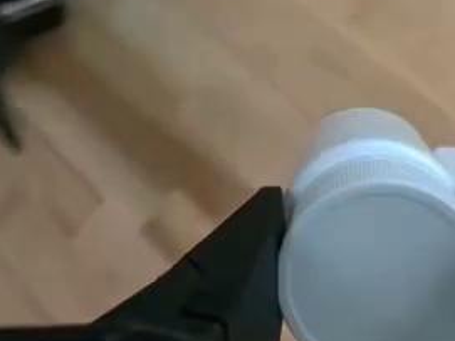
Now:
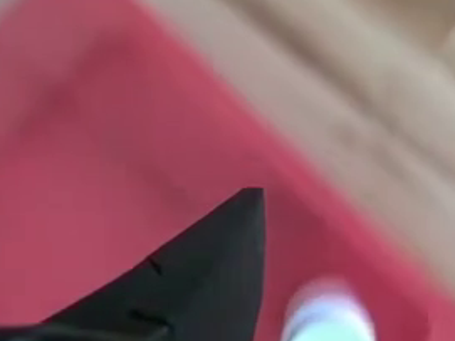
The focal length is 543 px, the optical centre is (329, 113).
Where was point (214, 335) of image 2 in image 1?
on the gripper
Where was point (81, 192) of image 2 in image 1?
out of view
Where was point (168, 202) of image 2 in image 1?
out of view
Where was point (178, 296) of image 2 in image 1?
on the gripper
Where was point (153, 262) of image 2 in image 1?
on the gripper
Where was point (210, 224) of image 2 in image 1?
on the gripper
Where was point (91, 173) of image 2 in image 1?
out of view
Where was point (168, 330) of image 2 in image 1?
on the gripper
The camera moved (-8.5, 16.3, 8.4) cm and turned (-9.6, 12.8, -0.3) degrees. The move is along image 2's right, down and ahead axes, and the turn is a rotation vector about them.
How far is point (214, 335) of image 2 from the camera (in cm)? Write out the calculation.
Same point in image 1: it moves with the camera, so can't triangulate
Depth ≈ 7.3 cm
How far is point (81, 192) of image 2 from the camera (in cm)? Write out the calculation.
Same point in image 1: out of view, so can't triangulate
Depth ≈ 28.3 cm
